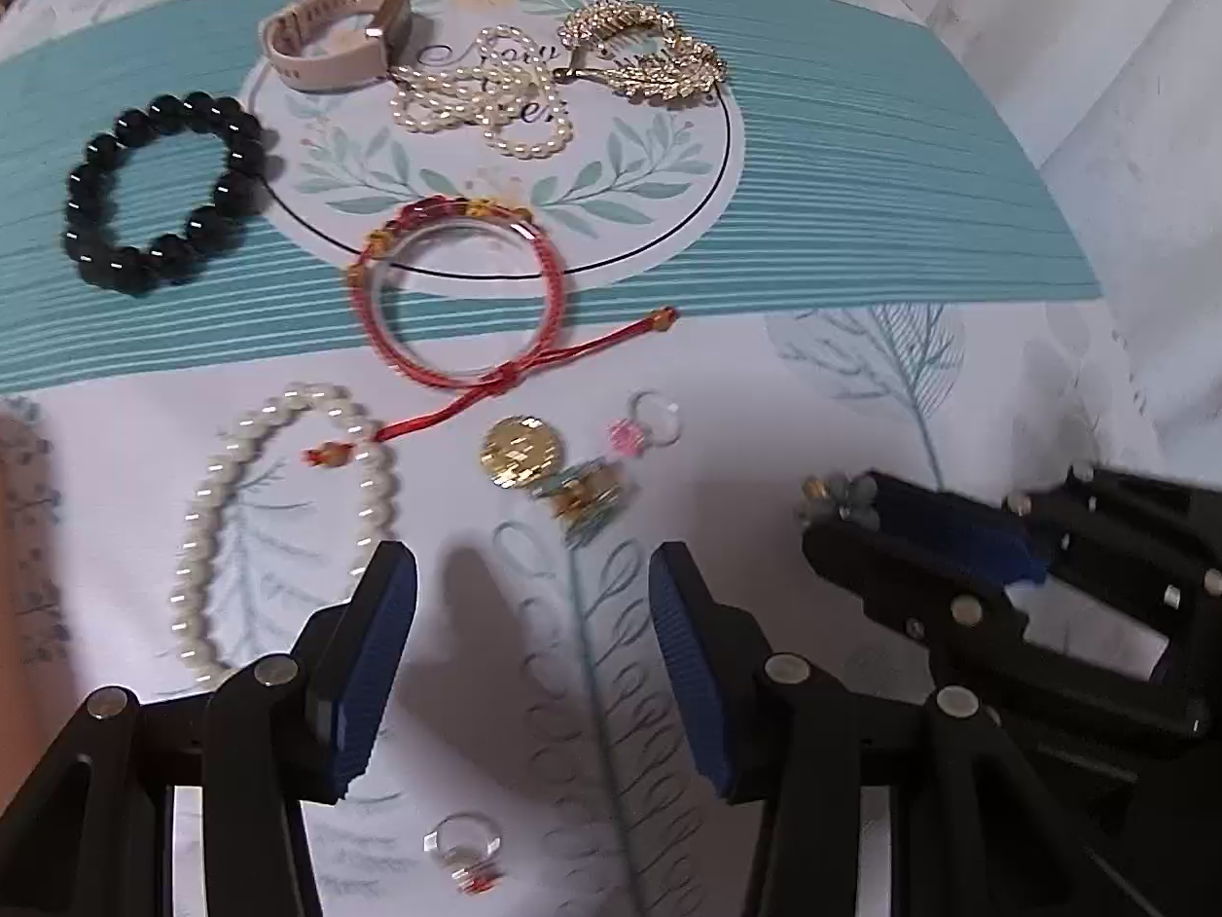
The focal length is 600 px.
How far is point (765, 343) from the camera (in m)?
0.180
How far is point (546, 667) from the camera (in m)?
0.138
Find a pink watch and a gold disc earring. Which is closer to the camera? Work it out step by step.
Pink watch: pixel (336, 34), depth ≈ 21.9 cm
Gold disc earring: pixel (521, 453), depth ≈ 15.5 cm
Comparison: 15.5 < 21.9
Closer: gold disc earring
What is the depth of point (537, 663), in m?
0.138
